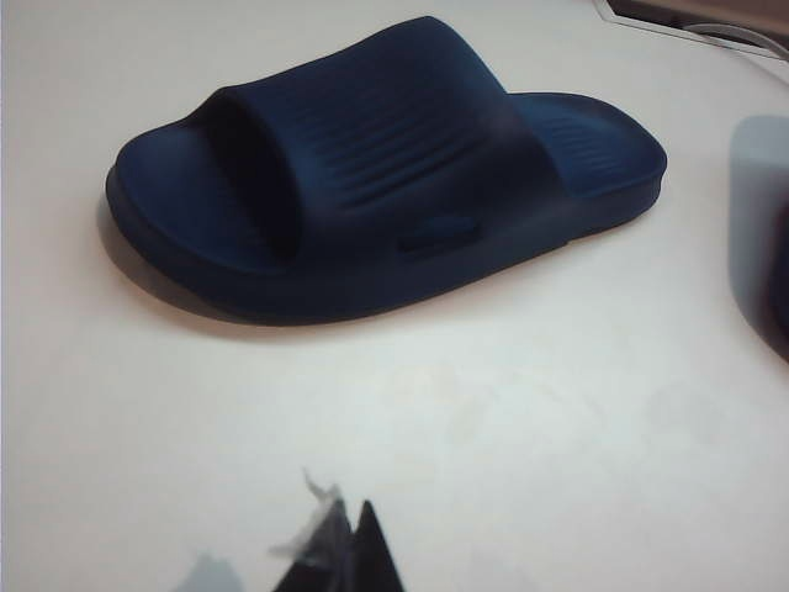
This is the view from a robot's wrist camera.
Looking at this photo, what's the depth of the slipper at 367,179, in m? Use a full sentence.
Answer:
From the viewpoint of this photo, the slipper at 367,179 is 0.200 metres away.
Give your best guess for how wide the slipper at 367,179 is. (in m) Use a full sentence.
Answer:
To grasp the slipper at 367,179, the gripper must open about 0.107 metres.
